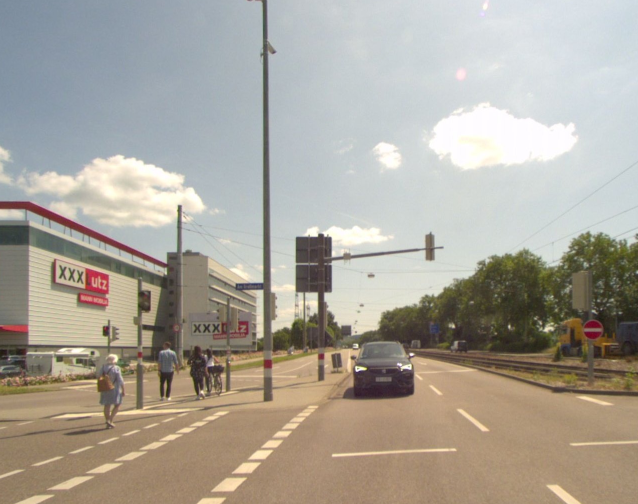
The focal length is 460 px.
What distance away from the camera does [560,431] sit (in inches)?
283

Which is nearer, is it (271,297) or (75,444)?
(75,444)

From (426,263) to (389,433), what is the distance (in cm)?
1209

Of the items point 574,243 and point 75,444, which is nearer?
point 75,444

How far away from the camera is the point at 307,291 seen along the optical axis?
19804 millimetres

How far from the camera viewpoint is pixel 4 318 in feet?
273

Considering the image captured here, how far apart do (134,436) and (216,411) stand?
9.80ft

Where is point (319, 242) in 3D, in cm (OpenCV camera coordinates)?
(12, -35, 1978)

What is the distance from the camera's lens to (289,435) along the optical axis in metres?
8.04

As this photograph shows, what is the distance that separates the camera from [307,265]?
20.0 m

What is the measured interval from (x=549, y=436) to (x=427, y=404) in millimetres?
4758

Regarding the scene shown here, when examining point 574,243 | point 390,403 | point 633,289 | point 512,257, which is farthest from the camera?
point 512,257

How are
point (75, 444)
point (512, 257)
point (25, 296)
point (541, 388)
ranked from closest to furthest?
point (75, 444)
point (541, 388)
point (512, 257)
point (25, 296)

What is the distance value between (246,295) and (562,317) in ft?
191

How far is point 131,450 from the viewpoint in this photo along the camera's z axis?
7655 millimetres

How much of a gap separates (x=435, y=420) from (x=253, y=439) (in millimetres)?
3892

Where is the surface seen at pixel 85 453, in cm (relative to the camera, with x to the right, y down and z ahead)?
(-390, 340, 763)

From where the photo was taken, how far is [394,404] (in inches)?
466

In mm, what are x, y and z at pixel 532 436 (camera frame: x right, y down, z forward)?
(3641, 3079, 6955)

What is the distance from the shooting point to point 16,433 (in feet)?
33.5

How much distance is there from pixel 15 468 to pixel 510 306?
70394mm

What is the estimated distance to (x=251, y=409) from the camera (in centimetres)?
1162

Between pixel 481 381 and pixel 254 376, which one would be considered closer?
pixel 481 381
